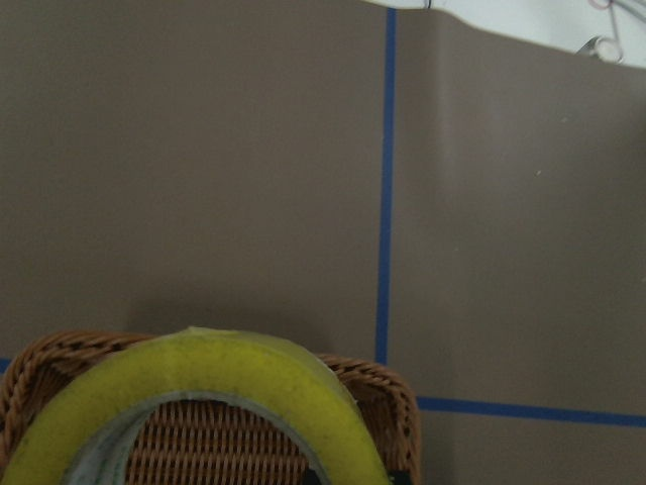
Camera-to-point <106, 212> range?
Around 320 mm.

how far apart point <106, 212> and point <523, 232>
About 306 mm.

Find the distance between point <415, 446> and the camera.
Depth: 279 mm.

